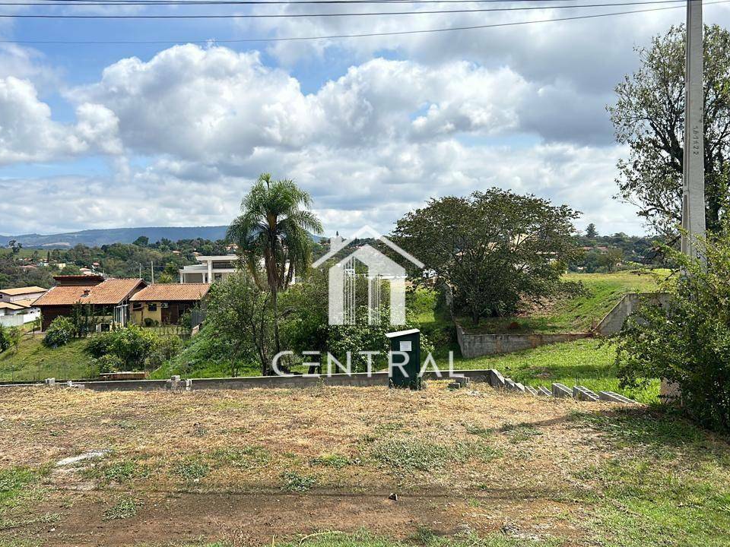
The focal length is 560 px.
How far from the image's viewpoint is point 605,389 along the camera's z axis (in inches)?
490

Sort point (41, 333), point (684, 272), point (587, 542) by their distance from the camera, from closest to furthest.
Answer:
point (587, 542) < point (684, 272) < point (41, 333)

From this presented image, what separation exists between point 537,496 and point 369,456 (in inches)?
80.1

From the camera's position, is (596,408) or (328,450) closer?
(328,450)

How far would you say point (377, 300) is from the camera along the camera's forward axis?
64.6 feet

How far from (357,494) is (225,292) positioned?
1209cm

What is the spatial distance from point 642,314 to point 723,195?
230cm

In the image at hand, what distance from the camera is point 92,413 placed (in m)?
9.26

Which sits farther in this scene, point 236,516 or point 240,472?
point 240,472

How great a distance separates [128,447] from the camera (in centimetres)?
721

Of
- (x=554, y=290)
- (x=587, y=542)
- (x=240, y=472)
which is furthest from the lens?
(x=554, y=290)

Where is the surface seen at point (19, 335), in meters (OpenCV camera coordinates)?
(-23.07, 4.14, 36.52)

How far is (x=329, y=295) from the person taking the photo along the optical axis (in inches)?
706

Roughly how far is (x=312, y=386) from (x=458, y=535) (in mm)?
7847

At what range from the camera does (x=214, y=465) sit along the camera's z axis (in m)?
6.52

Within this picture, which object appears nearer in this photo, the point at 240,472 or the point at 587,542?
the point at 587,542

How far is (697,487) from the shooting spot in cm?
592

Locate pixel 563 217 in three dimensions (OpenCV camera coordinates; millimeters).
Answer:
(8547, -2416, 24729)

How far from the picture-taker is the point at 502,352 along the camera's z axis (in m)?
22.1

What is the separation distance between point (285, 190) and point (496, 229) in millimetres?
11591

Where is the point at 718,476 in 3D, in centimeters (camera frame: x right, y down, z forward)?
(378, 219, 621)

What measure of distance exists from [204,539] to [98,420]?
4846mm

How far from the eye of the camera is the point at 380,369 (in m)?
17.2
